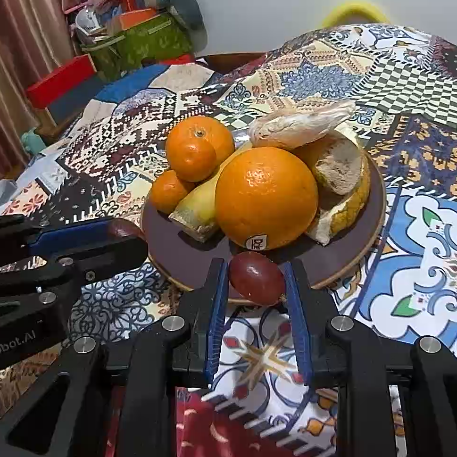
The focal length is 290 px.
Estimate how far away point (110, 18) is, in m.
1.289
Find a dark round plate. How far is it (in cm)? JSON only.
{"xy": [184, 259], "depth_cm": 19.9}
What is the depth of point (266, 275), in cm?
11.6
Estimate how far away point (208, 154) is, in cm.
21.0
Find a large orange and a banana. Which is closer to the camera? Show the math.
Large orange: at (265, 193), depth ≈ 16.2 cm
Banana: at (195, 211), depth ≈ 19.7 cm
Compare the depths: 16.2 < 19.7
Closer to the camera: large orange
